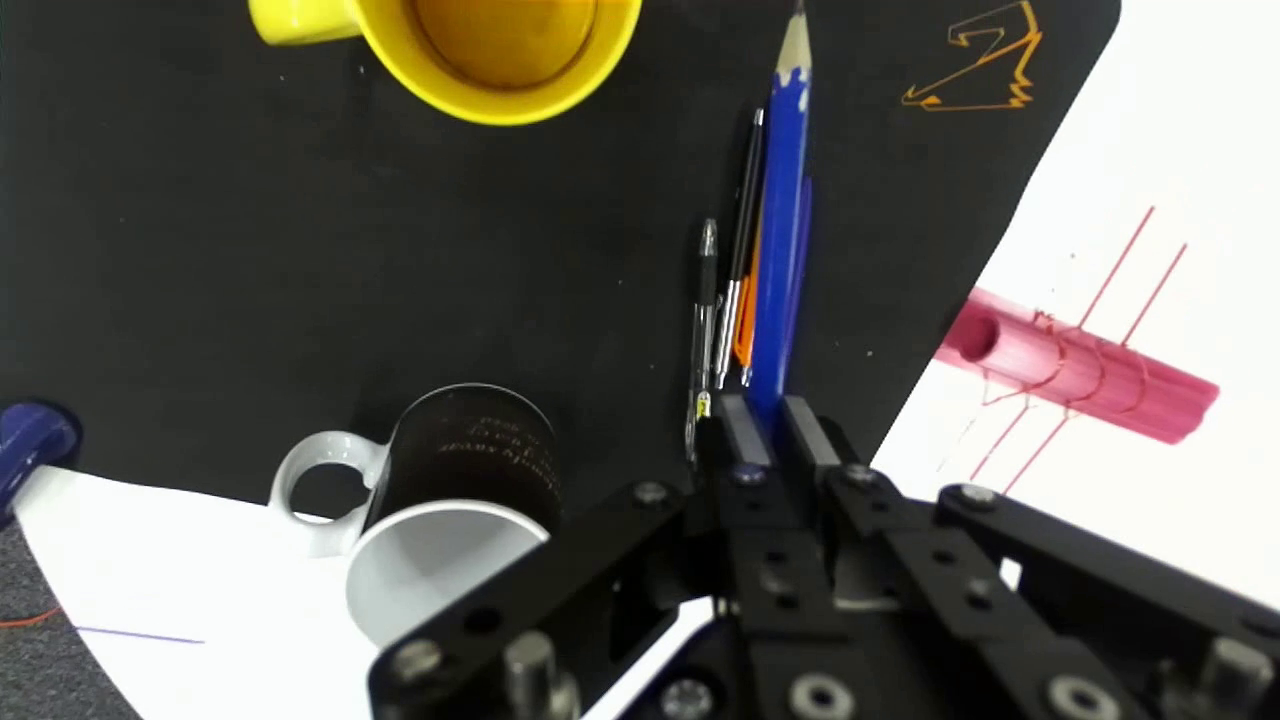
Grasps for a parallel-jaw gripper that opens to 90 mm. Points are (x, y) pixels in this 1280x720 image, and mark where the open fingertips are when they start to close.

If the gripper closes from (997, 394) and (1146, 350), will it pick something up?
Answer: No

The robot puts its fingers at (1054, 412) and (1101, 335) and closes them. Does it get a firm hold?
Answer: Yes

